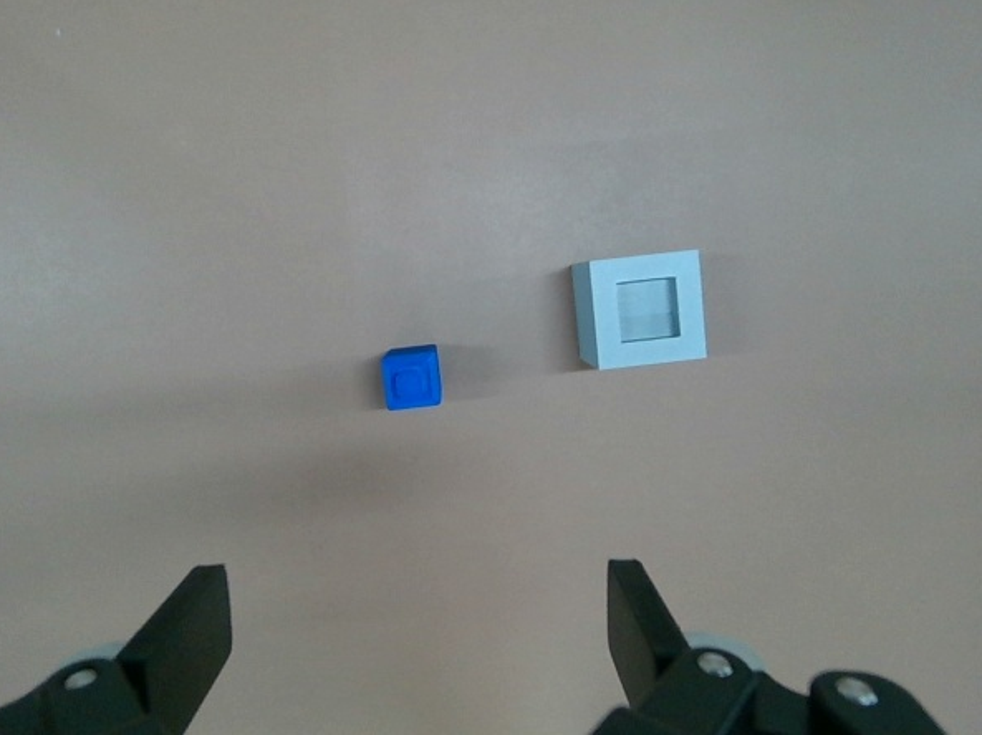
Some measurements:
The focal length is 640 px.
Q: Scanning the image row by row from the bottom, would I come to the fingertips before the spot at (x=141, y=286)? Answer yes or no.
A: yes
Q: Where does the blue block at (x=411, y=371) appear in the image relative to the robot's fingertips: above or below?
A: above
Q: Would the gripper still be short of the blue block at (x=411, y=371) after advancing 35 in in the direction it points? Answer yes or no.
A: no
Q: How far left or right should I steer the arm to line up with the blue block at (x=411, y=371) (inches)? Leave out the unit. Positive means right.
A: -1.4
